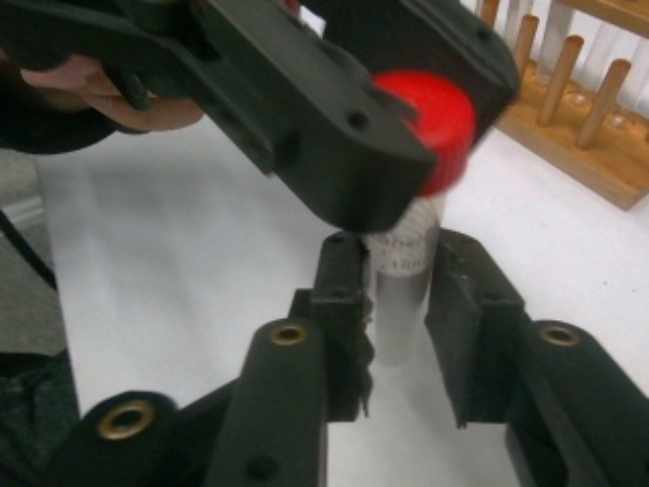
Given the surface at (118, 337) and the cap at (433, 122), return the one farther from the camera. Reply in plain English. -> I think the surface at (118, 337).
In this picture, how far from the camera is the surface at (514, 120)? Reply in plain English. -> Approximately 11.2 in.
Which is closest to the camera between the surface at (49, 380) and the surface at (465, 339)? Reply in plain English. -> The surface at (465, 339) is nearer the lens.
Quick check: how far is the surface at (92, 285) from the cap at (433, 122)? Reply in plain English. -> I'd say 9.2 in.
